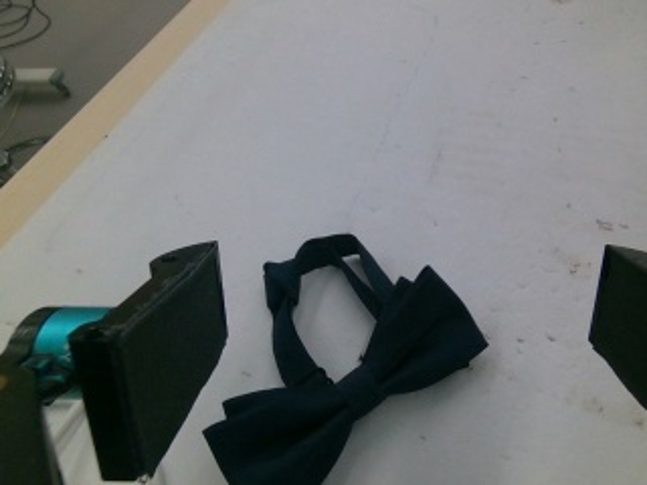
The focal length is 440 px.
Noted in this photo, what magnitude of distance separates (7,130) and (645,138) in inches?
71.01

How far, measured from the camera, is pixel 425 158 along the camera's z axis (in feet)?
0.886

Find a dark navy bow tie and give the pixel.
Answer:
(364, 368)

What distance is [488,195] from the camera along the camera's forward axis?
24.6 cm

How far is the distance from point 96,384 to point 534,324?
191mm

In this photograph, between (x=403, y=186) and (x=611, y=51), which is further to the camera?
(x=611, y=51)

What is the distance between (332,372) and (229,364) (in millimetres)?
52

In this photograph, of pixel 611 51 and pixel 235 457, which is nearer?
pixel 235 457

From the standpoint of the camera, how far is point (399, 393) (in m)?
0.184

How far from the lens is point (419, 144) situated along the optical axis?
0.910 ft

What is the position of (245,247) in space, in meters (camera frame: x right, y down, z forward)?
(-0.044, 0.003, 0.260)

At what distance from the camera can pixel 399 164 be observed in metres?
0.271

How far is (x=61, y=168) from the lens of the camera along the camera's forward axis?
14.08 inches

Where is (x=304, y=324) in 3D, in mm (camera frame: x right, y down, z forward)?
(-9, 42, 226)

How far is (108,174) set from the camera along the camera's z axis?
317 millimetres

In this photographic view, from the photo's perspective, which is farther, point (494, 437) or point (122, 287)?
point (122, 287)

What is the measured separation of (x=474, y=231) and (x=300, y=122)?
0.147 meters

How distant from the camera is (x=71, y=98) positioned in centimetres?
157.0
